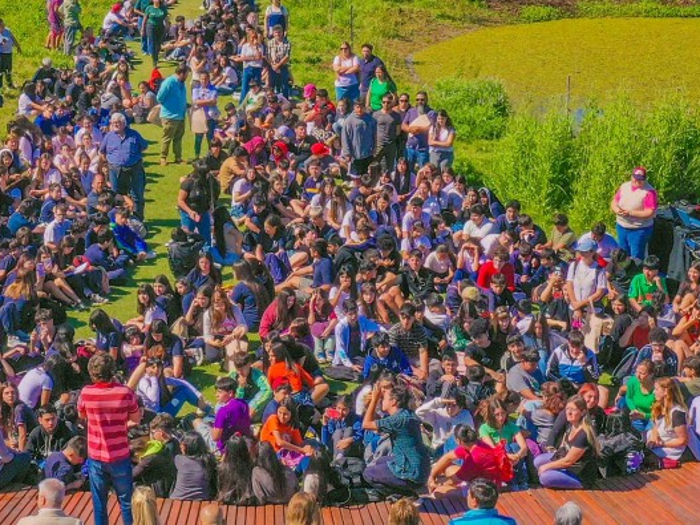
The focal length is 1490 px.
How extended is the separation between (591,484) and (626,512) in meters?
0.52

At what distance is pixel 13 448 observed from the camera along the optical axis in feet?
38.4

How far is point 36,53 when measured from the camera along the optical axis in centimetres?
2966

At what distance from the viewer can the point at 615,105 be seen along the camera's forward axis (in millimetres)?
22304

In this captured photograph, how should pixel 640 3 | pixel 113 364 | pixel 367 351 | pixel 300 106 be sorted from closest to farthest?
pixel 113 364 < pixel 367 351 < pixel 300 106 < pixel 640 3

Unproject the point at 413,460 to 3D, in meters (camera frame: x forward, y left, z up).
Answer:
(11.50, -0.49, -1.52)

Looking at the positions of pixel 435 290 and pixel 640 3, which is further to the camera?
pixel 640 3

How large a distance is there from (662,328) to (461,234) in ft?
11.1

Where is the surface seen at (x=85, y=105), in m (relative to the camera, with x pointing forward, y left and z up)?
(22.49, 4.03, 2.39)

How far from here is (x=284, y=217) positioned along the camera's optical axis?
18.8 metres

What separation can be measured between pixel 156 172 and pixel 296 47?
11.5 metres

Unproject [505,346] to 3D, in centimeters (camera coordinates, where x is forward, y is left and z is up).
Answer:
(1471, -152, -82)

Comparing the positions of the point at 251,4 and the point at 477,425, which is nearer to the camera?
the point at 477,425

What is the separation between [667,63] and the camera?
3744 centimetres

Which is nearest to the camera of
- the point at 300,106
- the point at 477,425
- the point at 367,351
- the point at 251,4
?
the point at 477,425

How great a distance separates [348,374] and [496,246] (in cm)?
291

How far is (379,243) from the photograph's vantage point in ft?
55.1

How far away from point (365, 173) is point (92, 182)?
12.7 ft

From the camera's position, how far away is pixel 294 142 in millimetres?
21646

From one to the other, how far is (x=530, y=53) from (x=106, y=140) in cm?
2031

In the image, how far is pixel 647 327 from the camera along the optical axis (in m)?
15.0

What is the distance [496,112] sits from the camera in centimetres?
2741
